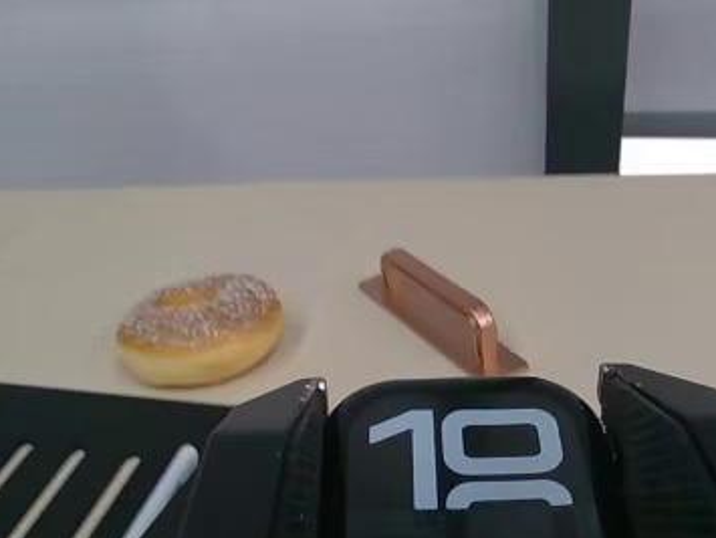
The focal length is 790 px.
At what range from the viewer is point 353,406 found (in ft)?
0.30

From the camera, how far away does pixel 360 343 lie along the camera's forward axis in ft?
1.47

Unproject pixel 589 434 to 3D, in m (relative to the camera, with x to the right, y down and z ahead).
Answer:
(0.027, 0.019, 0.090)

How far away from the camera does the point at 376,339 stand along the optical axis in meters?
0.45

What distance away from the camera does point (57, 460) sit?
0.416 ft

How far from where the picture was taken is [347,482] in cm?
8.6

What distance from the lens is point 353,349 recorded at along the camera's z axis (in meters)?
0.45

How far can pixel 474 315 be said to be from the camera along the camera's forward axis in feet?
1.34

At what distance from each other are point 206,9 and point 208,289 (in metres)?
0.45

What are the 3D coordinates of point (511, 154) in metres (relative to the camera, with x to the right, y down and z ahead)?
(0.158, -0.118, 0.819)

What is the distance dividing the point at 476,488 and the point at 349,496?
0.01 metres

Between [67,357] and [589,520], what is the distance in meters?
0.43

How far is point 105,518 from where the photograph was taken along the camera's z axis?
0.12m

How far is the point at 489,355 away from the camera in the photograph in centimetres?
40.4

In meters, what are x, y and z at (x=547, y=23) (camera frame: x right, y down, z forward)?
(0.174, -0.225, 0.730)

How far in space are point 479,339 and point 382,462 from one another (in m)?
0.32
